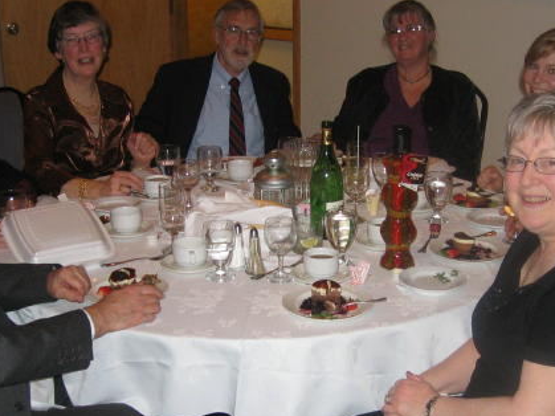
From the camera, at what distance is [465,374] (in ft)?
5.99

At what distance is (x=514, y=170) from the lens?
1.61 meters

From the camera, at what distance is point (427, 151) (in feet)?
11.8

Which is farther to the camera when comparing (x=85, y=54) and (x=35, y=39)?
(x=35, y=39)

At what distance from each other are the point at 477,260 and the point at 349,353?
0.56 metres

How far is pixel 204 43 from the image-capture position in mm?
7357

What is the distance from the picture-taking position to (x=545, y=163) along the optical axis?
155 centimetres

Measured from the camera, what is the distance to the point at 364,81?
383 centimetres

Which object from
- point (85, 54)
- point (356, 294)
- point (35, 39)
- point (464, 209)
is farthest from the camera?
point (35, 39)

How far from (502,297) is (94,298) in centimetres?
98

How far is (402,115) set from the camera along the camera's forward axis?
12.1ft

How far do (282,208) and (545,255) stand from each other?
3.15ft

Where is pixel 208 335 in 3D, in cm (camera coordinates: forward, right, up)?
(174, -15, -29)

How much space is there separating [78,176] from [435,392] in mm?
2034

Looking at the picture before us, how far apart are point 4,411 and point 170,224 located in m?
0.75

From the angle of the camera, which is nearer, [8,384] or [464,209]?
[8,384]

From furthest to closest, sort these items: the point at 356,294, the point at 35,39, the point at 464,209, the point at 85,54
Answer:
the point at 35,39 > the point at 85,54 > the point at 464,209 > the point at 356,294

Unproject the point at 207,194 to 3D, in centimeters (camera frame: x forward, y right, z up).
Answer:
(273, -24, 5)

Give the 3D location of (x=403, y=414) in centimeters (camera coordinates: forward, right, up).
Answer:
(165, 27, -44)

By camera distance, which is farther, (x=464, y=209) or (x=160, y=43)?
(x=160, y=43)

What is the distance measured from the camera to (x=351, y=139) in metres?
3.78

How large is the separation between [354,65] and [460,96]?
5.07 feet

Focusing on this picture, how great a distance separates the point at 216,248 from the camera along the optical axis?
203 cm
